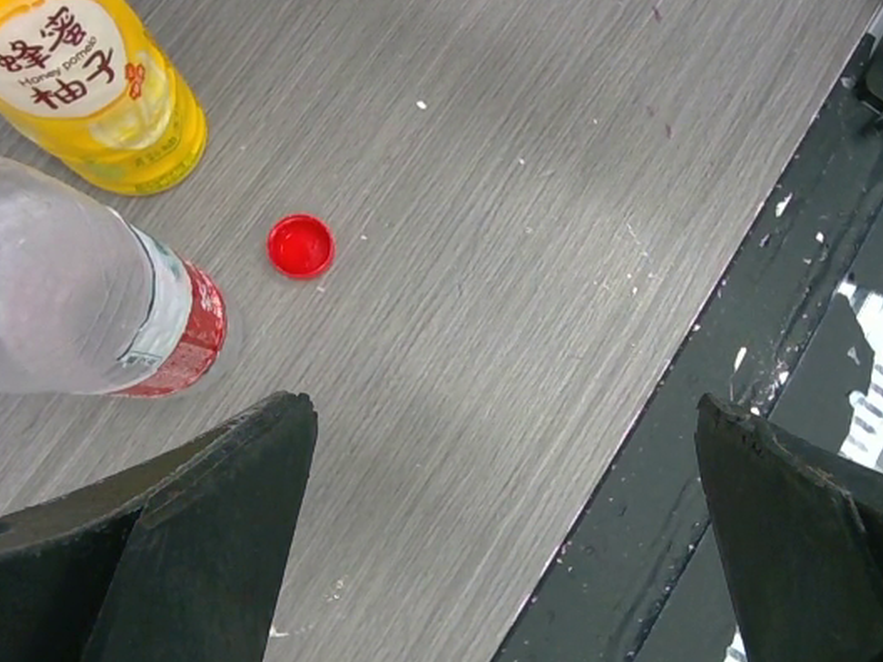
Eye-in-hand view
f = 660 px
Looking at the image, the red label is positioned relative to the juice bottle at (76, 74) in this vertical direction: down.
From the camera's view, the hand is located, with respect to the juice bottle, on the right.
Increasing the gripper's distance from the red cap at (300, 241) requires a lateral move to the right.
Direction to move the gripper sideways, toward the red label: left.
